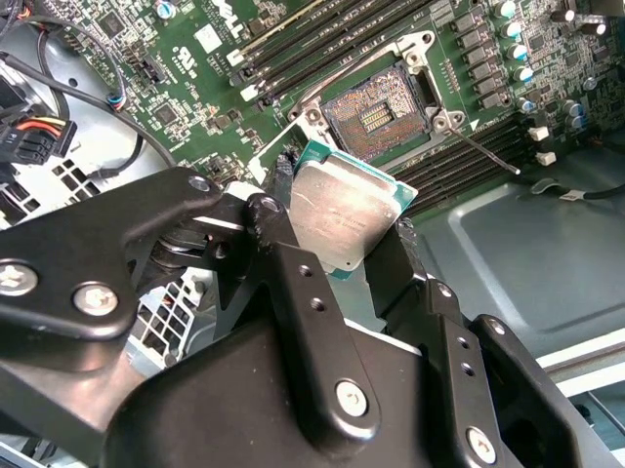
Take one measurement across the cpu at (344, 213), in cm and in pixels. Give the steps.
Physical span ≈ 4.0 cm
Edge pixels: (292, 186), (383, 234)
Span in the image = √((383 − 292)² + (234 − 186)²) = 103 px
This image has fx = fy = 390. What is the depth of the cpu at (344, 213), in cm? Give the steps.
Depth = focal length × physical span / span in the image = 390 × 4.0 / 103 = 15.1 cm
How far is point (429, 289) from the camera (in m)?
0.117
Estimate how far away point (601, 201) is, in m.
0.230
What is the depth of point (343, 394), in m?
0.064
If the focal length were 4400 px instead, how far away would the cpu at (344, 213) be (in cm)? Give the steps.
Depth = focal length × physical span / span in the image = 4400 × 4.0 / 103 = 170.9 cm
